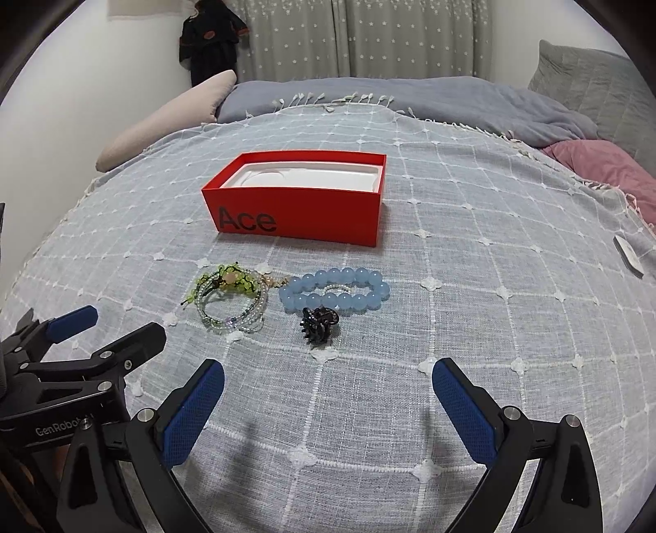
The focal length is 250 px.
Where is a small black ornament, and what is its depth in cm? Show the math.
Position in the image: (317, 321)
Endpoints: (315, 344), (322, 306)
Size in the image = √((322 − 315)² + (344 − 306)²) = 39 px
Actual size ≈ 2.6 cm
Depth = focal length × actual size / size in the image = 250 × 2.6 / 39 = 16.7 cm
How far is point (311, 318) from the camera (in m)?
0.169
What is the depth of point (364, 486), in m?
0.107
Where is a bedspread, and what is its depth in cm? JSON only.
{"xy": [502, 265], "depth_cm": 20.4}
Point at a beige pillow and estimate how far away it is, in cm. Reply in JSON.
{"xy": [194, 108], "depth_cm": 63.9}
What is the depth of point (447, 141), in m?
0.444
